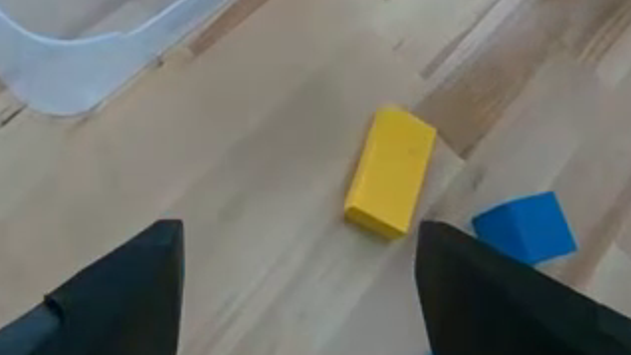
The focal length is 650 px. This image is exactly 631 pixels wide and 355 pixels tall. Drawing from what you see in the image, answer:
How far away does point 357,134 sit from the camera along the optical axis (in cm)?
33.0

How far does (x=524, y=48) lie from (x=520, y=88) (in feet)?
0.096

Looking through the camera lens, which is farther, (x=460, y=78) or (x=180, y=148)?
(x=460, y=78)

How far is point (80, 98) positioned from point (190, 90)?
0.174ft

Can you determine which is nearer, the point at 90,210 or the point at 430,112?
the point at 90,210

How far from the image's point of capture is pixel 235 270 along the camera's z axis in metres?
0.283

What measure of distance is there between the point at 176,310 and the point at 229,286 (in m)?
0.188

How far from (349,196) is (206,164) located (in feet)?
0.226

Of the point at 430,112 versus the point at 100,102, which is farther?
the point at 430,112

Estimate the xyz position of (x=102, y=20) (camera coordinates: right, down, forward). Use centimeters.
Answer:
(-10.3, -7.5, 29.8)

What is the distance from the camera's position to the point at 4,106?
0.881ft

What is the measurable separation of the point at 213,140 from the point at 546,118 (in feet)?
0.642

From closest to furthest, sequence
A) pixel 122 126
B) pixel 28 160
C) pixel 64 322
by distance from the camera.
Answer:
pixel 64 322, pixel 28 160, pixel 122 126

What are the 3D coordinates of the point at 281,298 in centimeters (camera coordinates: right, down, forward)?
(-1.6, 5.3, 28.7)

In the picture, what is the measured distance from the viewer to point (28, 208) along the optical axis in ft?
0.850

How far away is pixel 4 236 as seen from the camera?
25.2 centimetres

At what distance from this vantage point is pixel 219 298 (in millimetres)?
277

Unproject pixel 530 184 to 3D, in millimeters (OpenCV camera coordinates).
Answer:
(114, 3, 359)

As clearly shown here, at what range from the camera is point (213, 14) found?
32.3 centimetres

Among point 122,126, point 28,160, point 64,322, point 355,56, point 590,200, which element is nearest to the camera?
point 64,322

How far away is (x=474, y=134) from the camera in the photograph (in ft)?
1.170

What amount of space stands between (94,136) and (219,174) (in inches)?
2.32

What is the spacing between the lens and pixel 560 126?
1.250 ft
